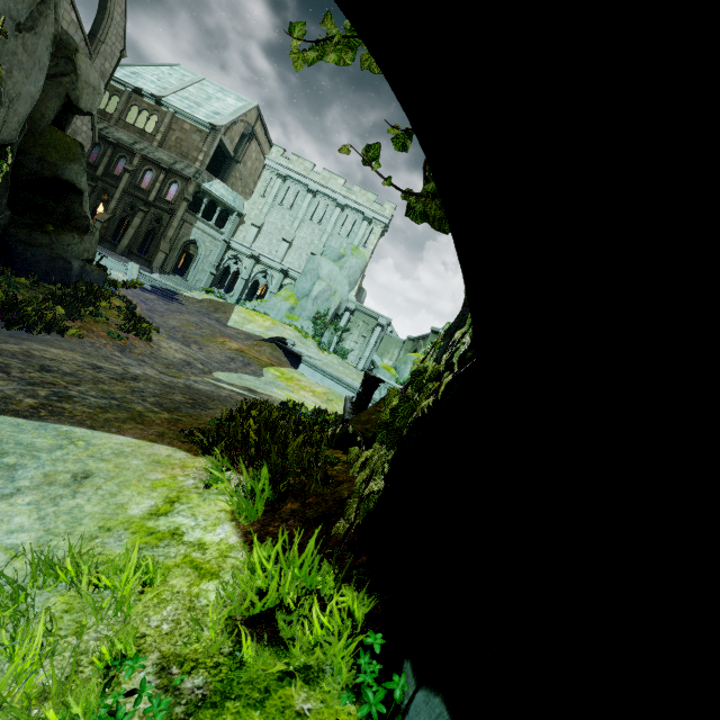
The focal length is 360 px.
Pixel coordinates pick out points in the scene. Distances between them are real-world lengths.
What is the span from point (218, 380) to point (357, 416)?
6.48 m

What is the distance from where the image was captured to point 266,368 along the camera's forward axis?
16062 millimetres

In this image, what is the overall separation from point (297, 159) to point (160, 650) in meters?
41.3

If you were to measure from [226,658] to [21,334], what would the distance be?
8386 millimetres

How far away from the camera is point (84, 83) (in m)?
10.5

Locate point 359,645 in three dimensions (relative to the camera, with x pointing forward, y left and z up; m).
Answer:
(2.18, 0.00, -1.73)

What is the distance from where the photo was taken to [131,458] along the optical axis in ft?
12.8

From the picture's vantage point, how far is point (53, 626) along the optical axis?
2092 millimetres

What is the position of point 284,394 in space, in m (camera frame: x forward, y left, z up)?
(12.94, 2.73, -1.23)

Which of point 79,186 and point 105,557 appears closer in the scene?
point 105,557

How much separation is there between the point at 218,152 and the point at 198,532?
190ft

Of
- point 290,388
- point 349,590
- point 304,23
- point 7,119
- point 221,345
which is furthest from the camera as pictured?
point 221,345

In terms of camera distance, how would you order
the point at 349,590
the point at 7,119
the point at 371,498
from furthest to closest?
the point at 7,119
the point at 371,498
the point at 349,590

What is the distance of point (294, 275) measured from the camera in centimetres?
3634

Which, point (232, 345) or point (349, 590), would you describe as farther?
point (232, 345)

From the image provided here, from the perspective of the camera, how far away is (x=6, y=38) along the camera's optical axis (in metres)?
6.90

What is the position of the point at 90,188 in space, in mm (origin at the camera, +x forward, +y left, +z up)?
(31953, 23915, 15228)

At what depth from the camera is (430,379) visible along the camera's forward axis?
10.5 ft

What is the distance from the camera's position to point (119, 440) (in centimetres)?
422

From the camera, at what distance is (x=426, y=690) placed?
1761 millimetres

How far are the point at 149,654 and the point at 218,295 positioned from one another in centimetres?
3765

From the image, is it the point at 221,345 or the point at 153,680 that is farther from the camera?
the point at 221,345

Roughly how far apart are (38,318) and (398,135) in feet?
29.4
